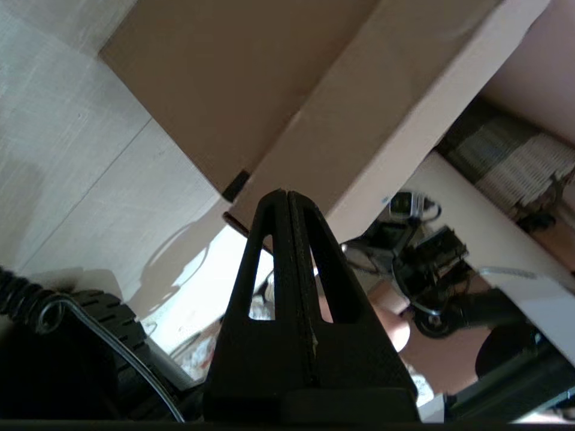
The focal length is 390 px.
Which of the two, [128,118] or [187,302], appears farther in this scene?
[187,302]

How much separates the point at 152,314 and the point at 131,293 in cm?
10.5

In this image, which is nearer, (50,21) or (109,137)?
(50,21)

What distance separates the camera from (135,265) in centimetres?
47.4

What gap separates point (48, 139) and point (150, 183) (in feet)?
0.433

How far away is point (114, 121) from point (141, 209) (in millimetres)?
135

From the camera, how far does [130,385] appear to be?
0.335m

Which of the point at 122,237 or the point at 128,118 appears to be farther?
the point at 122,237

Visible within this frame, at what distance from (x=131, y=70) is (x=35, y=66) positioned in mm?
52

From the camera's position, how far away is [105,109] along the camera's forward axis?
0.862 ft

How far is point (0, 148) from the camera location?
0.220 metres

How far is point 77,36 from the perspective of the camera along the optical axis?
0.677 feet

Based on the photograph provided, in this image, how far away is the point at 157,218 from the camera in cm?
43.4

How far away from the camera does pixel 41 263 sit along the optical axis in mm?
329

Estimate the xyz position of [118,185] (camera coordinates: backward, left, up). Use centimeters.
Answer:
(-33.6, 15.2, 2.6)

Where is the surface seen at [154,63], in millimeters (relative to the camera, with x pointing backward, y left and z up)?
(-198, 70, 79)

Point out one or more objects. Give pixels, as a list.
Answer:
- shoebox (239, 84)

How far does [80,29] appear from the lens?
0.205 m
